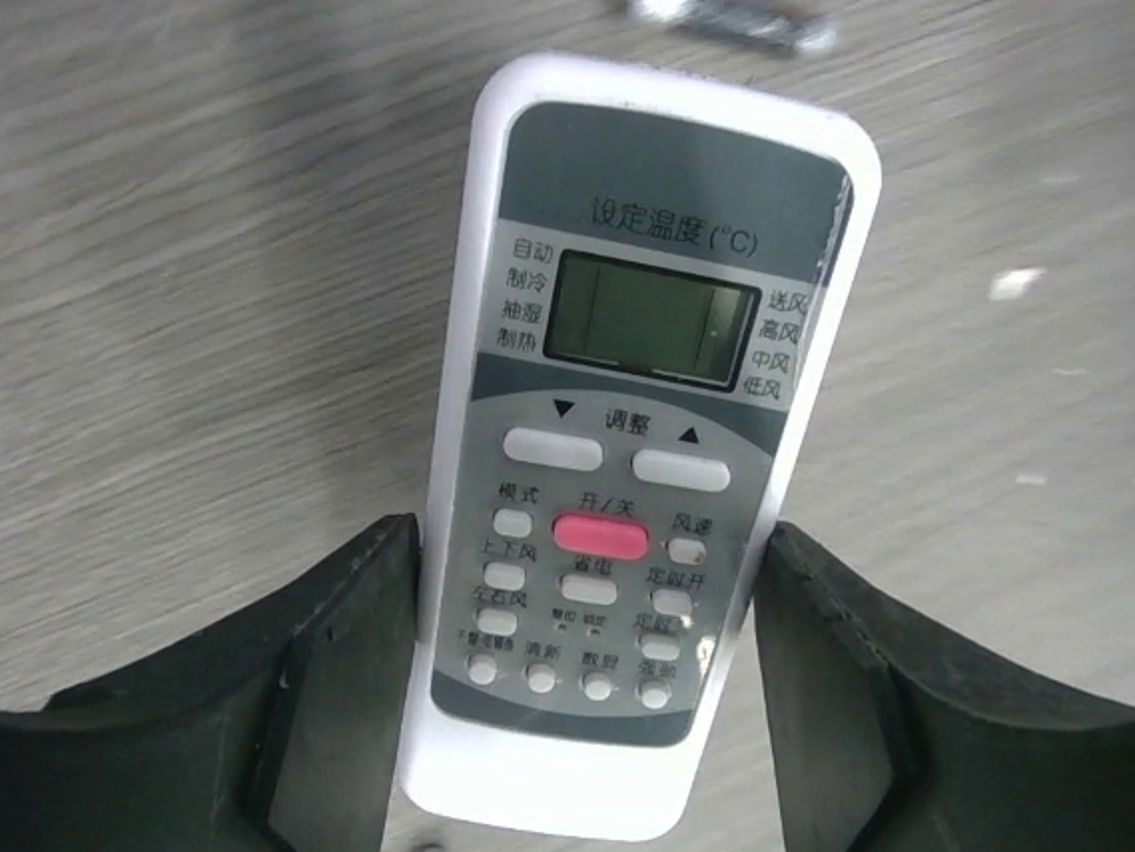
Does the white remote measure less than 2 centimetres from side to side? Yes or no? no
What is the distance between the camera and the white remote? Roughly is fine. around 11 centimetres
